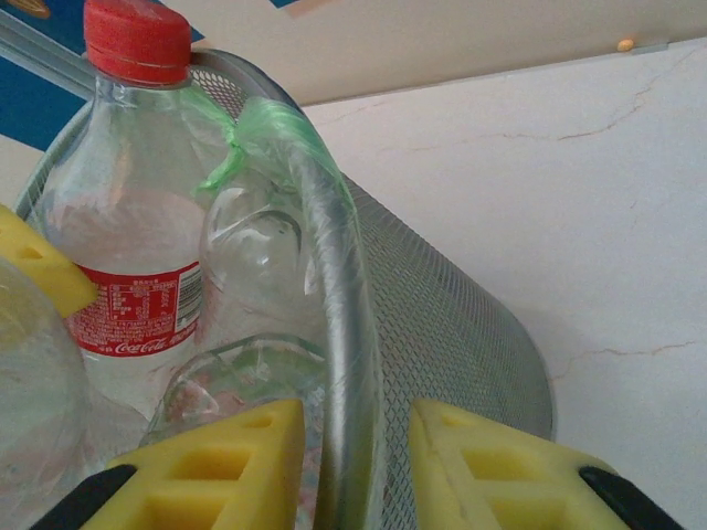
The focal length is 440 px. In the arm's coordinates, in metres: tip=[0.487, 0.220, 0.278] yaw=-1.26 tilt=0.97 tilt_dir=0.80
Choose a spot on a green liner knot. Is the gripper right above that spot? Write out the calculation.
Green liner knot: at (265, 127)
Spot straight below the gripper: (357, 420)
Error right in the image: about -0.020 m
Error up in the image: about 0.075 m
Image right, in the arm's axes = (cos(yaw), sin(yaw)) = (cos(-1.26), sin(-1.26)) = (0.306, -0.952)
Image up, in the arm's axes = (-sin(yaw), cos(yaw)) = (0.952, 0.306)
Move = error right * image right + error up * image up = -0.020 * (0.306, -0.952) + 0.075 * (0.952, 0.306) = (0.065, 0.042) m
Target = tip + move = (0.487, 0.220) + (0.065, 0.042) = (0.552, 0.262) m
Distance to move = sqrt(0.065^2 + 0.042^2) = 0.077 m
Lined up (within 0.02 m)? 0.077 >= 0.02, so no
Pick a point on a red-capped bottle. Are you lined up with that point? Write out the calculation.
Red-capped bottle: at (133, 254)
Spot straight below the gripper: (357, 420)
Error right in the image: about -0.091 m
Error up in the image: about 0.056 m
Image right, in the arm's axes = (cos(yaw), sin(yaw)) = (cos(-1.26), sin(-1.26)) = (0.306, -0.952)
Image up, in the arm's axes = (-sin(yaw), cos(yaw)) = (0.952, 0.306)
Move = error right * image right + error up * image up = -0.091 * (0.306, -0.952) + 0.056 * (0.952, 0.306) = (0.025, 0.104) m
Target = tip + move = (0.487, 0.220) + (0.025, 0.104) = (0.512, 0.324) m
Distance to move = sqrt(0.025^2 + 0.104^2) = 0.107 m
Lined up (within 0.02 m)? 0.107 >= 0.02, so no
